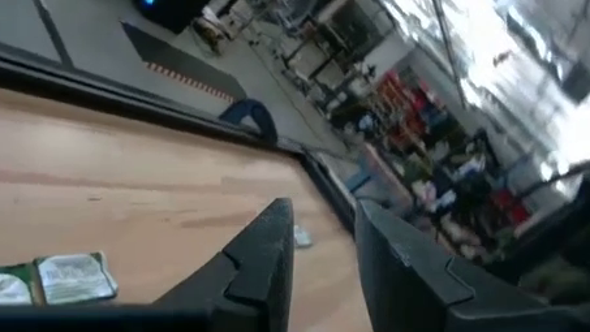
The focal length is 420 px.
From the camera's point of view, which is nearer: pixel x=324, y=180 or pixel x=305, y=130?

pixel x=324, y=180

From the camera's point of view, which is nearer: pixel x=141, y=65 or pixel x=473, y=274?

pixel x=473, y=274

From the camera's point of view, which is nearer: pixel x=369, y=61 or pixel x=70, y=128?

pixel x=70, y=128

Using depth, how far is pixel x=70, y=128 from pixel x=369, y=61?

about 446.0 cm

